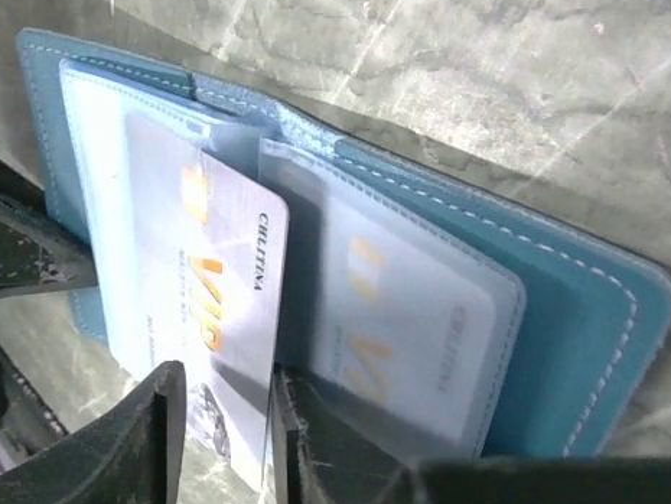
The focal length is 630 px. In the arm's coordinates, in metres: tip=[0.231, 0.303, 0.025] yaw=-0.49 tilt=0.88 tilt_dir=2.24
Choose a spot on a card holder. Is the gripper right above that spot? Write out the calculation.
Card holder: at (601, 293)
Spot straight below the gripper: (233, 375)
Gap right in the image ≈ 0.067 m
Gap up in the image ≈ 0.048 m
Image right, in the arm's axes = (cos(yaw), sin(yaw)) = (cos(-0.49), sin(-0.49)) = (0.882, -0.471)
Image up, in the arm's axes = (-sin(yaw), cos(yaw)) = (0.471, 0.882)
Move = gap right × image right + gap up × image up = 0.067 × (0.882, -0.471) + 0.048 × (0.471, 0.882) = (0.082, 0.011) m
New position = tip + move = (0.231, 0.303) + (0.082, 0.011) = (0.313, 0.314) m
Length of the move = √(0.082² + 0.011²) = 0.083 m
Lined up (within 0.02 m)? 0.083 ≥ 0.02, so no
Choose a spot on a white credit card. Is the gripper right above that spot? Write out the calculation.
White credit card: at (401, 309)
Spot straight below the gripper: (233, 375)
Gap right in the image ≈ 0.039 m
Gap up in the image ≈ 0.035 m
Image right, in the arm's axes = (cos(yaw), sin(yaw)) = (cos(-0.49), sin(-0.49)) = (0.882, -0.471)
Image up, in the arm's axes = (-sin(yaw), cos(yaw)) = (0.471, 0.882)
Move = gap right × image right + gap up × image up = 0.039 × (0.882, -0.471) + 0.035 × (0.471, 0.882) = (0.051, 0.013) m
New position = tip + move = (0.231, 0.303) + (0.051, 0.013) = (0.282, 0.316) m
Length of the move = √(0.051² + 0.013²) = 0.053 m
Lined up (within 0.02 m)? 0.053 ≥ 0.02, so no
